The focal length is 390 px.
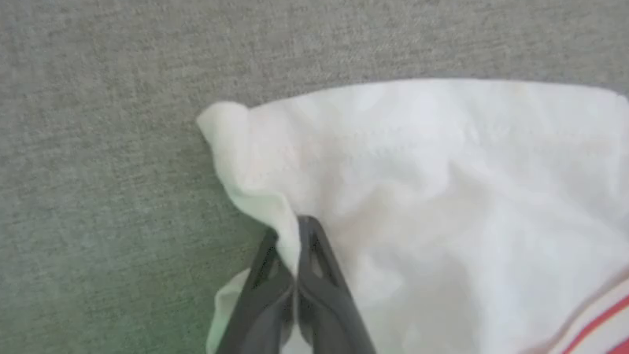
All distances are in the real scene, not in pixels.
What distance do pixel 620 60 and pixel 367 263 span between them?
0.09m

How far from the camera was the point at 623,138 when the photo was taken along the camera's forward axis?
113 millimetres

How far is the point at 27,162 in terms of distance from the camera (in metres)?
0.08

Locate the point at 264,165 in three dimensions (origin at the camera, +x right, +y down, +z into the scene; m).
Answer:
(-0.013, -0.003, 0.095)

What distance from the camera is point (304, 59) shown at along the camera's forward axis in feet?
0.30

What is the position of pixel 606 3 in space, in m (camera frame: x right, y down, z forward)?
(0.079, -0.047, 0.110)

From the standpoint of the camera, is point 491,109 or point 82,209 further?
point 491,109

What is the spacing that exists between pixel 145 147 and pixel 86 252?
0.090 feet

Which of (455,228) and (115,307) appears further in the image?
(455,228)

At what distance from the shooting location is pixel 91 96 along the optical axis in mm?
82

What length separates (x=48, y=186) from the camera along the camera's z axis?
0.08 meters

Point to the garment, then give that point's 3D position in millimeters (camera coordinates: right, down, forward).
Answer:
(486, 207), at (46, 8, 107)

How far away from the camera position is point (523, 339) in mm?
110

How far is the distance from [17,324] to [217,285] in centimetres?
4.7

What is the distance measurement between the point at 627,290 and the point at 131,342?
0.14 m

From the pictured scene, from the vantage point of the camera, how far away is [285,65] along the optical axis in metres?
0.09

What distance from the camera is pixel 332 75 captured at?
9.4 cm
